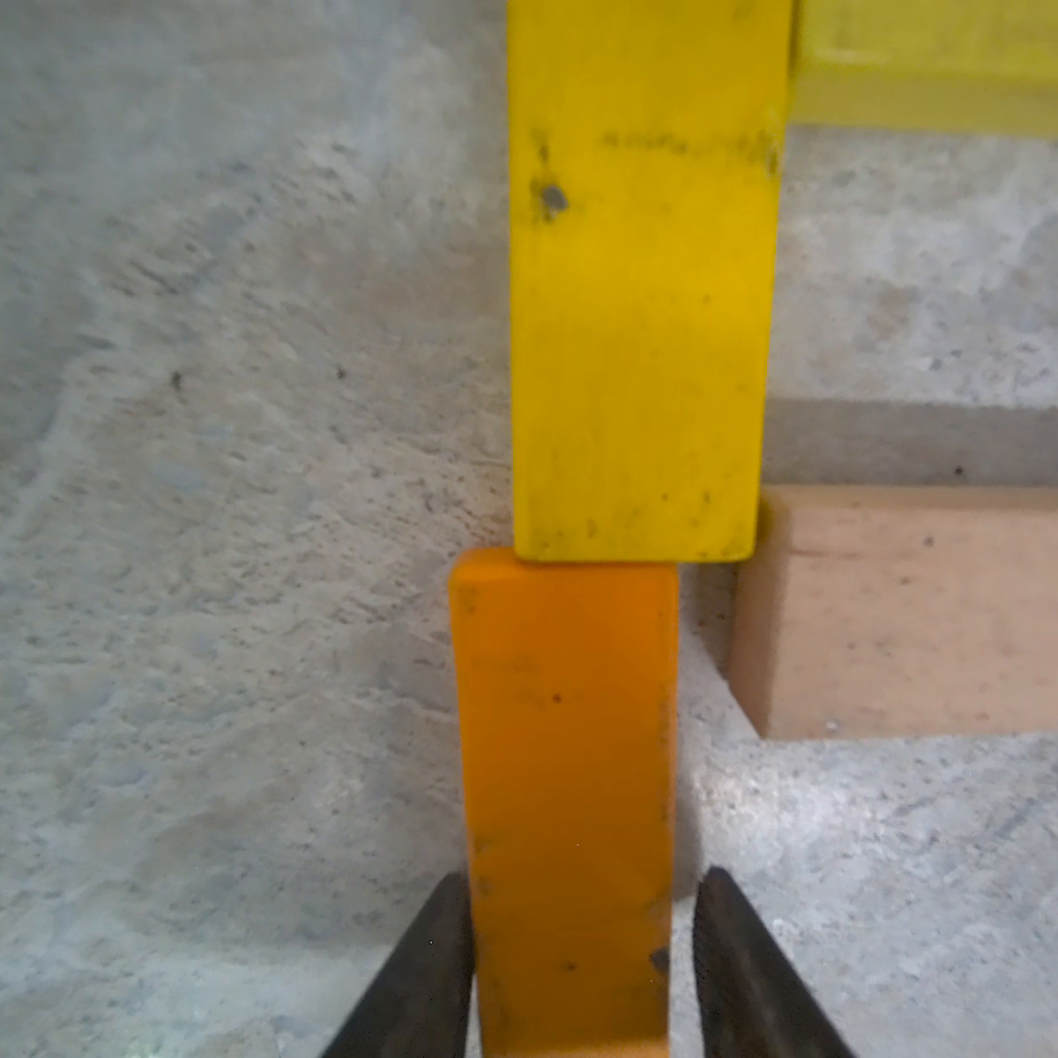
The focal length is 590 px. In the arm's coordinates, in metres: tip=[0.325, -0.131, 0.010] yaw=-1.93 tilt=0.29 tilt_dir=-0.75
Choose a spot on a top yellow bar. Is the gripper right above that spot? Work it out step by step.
Top yellow bar: pixel (644, 85)
Where the gripper would land: (587, 890)
Gap right in the image ~ 0.005 m
Gap up in the image ~ 0.099 m
Image right, in the arm's axes = (cos(yaw), sin(yaw)) = (cos(-1.93), sin(-1.93)) = (-0.352, -0.936)
Image up, in the arm's axes = (-sin(yaw), cos(yaw)) = (0.936, -0.352)
Move = gap right * image right + gap up * image up = 0.005 * (-0.352, -0.936) + 0.099 * (0.936, -0.352) = (0.091, -0.040) m
New position = tip + move = (0.325, -0.131) + (0.091, -0.040) = (0.416, -0.171) m
Distance to move = sqrt(0.091**2 + (-0.040)**2) = 0.099 m
Lined up (within 0.02 m)? 0.099 >= 0.02, so no
